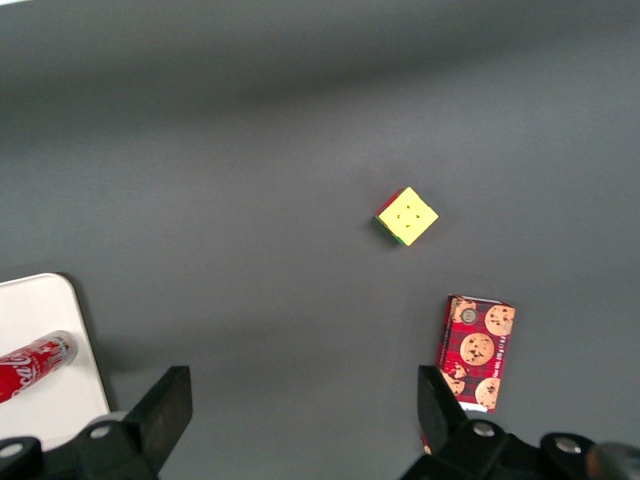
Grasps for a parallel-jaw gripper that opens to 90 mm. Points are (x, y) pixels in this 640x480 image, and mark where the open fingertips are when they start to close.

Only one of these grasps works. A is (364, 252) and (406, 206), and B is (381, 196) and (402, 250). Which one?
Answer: B

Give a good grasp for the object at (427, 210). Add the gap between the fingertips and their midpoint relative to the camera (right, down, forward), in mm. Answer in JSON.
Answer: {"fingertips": [[384, 189], [421, 243]], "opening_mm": 90, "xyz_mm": [108, -33, 532]}

